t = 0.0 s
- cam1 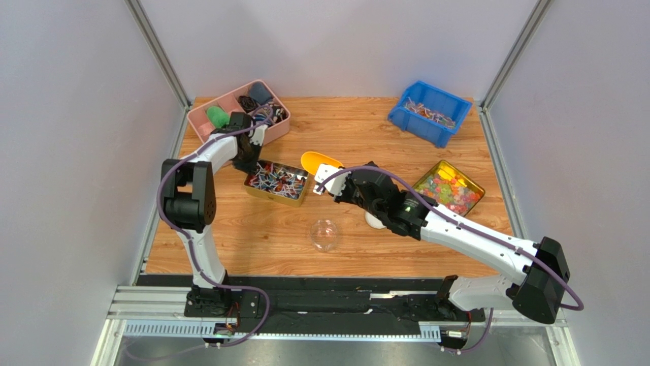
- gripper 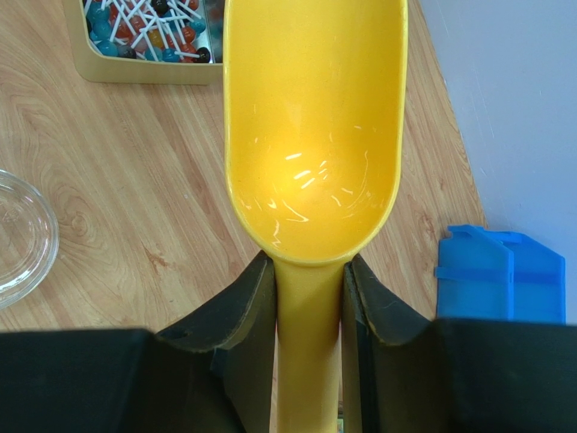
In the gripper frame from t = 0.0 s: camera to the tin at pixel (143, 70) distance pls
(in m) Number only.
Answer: 0.311
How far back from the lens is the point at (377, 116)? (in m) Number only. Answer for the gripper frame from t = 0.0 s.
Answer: 0.125
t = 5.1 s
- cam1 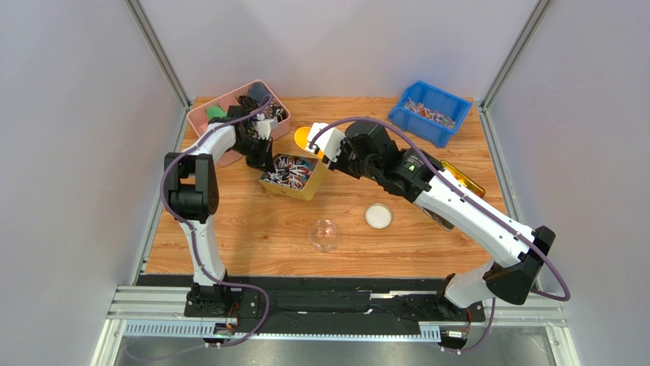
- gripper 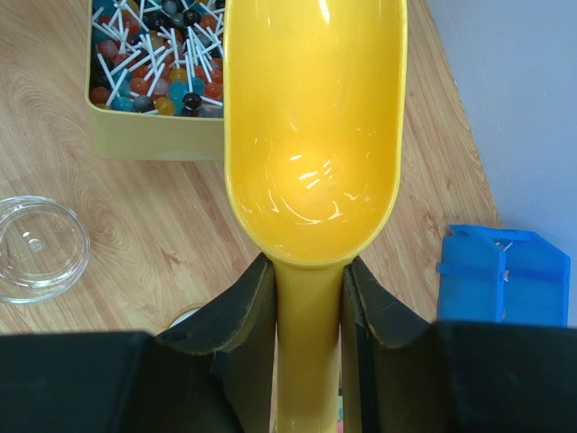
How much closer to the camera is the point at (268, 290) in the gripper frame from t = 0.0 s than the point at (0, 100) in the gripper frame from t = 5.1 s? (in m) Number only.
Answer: 0.234
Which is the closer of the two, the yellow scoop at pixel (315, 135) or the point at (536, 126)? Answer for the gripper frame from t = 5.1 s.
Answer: yellow scoop at pixel (315, 135)
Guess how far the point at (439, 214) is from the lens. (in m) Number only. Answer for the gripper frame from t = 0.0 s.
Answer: 0.562
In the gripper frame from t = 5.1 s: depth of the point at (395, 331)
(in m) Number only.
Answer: 0.074
